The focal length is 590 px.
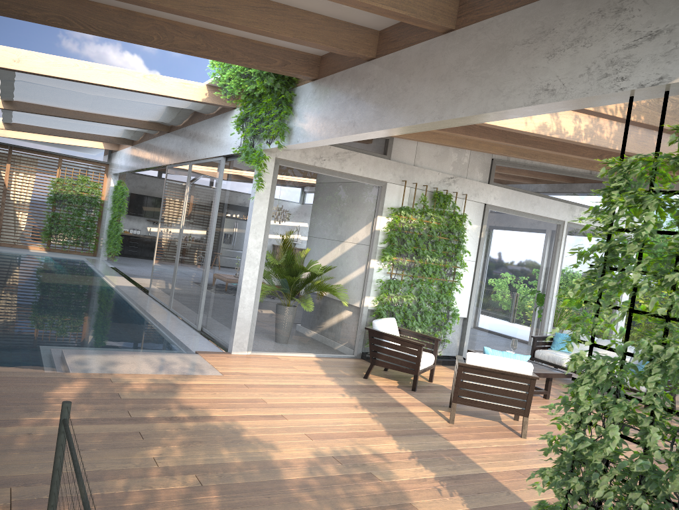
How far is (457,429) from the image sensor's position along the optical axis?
588 cm

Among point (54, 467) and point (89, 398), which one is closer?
point (54, 467)

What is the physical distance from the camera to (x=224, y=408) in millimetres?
5431

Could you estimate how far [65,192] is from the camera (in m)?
18.7

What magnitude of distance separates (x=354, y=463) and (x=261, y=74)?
4419 mm

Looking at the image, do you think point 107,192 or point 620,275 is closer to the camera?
point 620,275

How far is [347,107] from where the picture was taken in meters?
5.81

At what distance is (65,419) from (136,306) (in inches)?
360

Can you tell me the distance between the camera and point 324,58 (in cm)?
643

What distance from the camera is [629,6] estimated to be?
10.5 feet

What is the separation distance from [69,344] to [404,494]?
4984 mm

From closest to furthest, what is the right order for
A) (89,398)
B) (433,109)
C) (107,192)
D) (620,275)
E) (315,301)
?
1. (620,275)
2. (433,109)
3. (89,398)
4. (315,301)
5. (107,192)

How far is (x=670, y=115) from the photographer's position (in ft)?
19.9

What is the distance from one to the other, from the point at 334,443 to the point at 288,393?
55.8 inches

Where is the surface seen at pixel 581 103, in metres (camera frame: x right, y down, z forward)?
(1.44, -0.90, 3.50)

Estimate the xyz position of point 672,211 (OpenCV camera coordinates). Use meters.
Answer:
(1.68, -0.22, 2.97)

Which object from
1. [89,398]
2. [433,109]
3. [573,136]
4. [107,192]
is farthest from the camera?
[107,192]

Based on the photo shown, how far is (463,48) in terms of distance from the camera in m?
4.37

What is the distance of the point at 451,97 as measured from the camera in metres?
4.42

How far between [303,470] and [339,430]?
1.06 m

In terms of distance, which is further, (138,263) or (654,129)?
(138,263)

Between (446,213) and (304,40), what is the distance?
4.65m

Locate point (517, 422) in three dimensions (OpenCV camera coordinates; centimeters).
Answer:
(197, 184, 651)
